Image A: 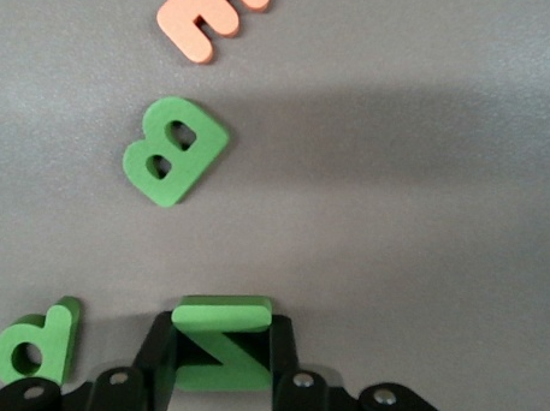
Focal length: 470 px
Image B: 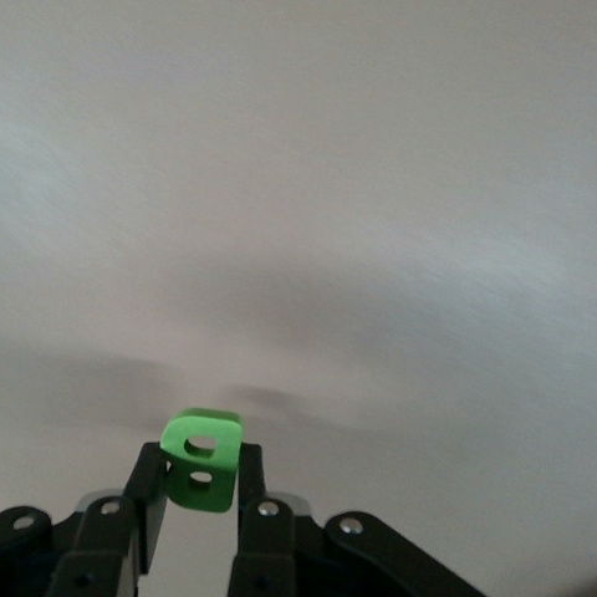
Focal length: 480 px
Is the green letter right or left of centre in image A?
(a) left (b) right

(a) left

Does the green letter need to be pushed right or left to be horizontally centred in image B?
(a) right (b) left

(a) right

